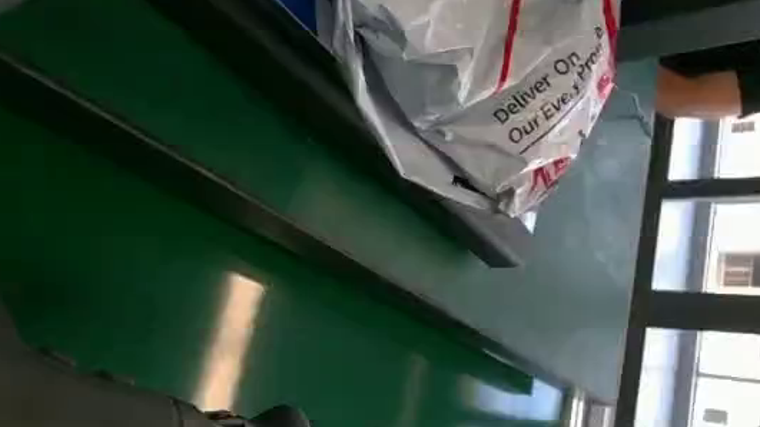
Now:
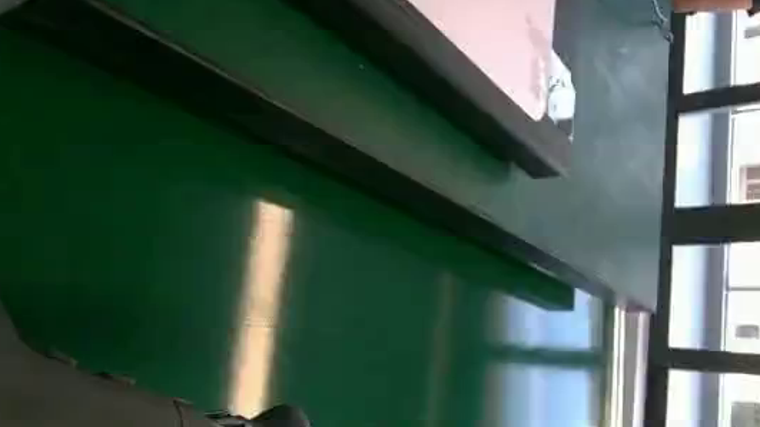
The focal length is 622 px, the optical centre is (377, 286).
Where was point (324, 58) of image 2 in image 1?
[276, 138]
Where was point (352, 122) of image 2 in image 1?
[301, 204]
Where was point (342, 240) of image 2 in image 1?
[287, 314]
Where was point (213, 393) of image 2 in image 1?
out of view
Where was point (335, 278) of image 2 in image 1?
[274, 354]
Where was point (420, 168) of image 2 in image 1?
[370, 253]
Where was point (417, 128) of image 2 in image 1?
[372, 212]
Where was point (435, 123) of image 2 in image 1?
[392, 209]
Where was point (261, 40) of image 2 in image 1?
[208, 117]
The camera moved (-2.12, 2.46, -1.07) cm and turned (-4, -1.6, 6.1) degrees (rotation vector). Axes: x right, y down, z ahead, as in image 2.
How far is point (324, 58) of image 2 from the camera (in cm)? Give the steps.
In image 1: (276, 138)
Lens distortion: small
Corrected for the turn = (276, 138) rotated by (4, 1.6, -6.1) degrees = (274, 103)
Disparity in x = 274 − 324 = -50 px
Pixels from centre = 274 − 377 = -103 px
Depth = (focal length × move right − pixels from centre × move ahead) / disparity = (622 × (-2.12) − (-103) × (-1.07)) / (-50) = (-1318.64 − 110.21) / (-50) = -1428.85 / (-50) = 28.6 cm
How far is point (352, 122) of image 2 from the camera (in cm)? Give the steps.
In image 1: (301, 204)
Lens distortion: small
Corrected for the turn = (301, 204) rotated by (4, 1.6, -6.1) degrees = (307, 167)
Disparity in x = 307 − 352 = -45 px
Pixels from centre = 307 − 377 = -70 px
Depth = (focal length × move right − pixels from centre × move ahead) / disparity = (622 × (-2.12) − (-70) × (-1.07)) / (-45) = (-1318.64 − 74.9) / (-45) = -1393.54 / (-45) = 31.0 cm
